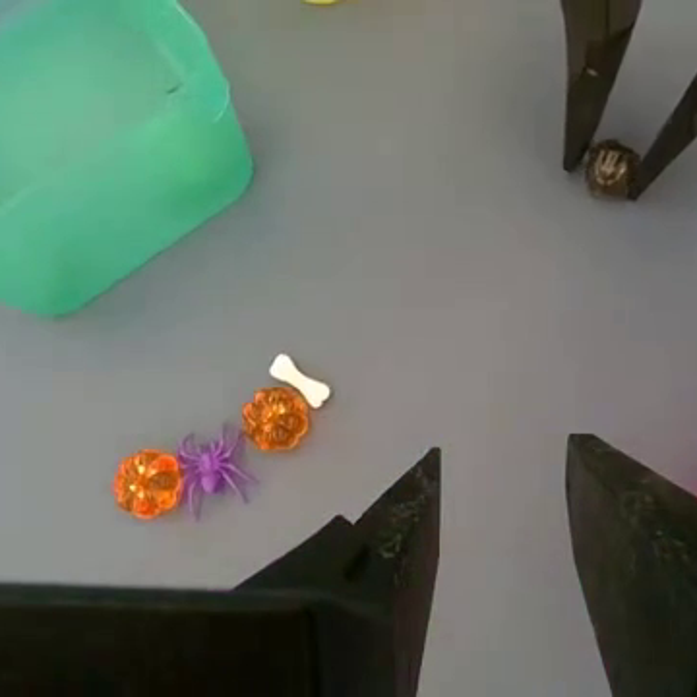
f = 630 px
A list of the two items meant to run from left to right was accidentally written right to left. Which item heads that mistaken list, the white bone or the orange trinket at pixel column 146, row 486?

the white bone

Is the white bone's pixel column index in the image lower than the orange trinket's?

no

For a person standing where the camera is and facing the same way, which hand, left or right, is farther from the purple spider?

right

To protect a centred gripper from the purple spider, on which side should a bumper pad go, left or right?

left

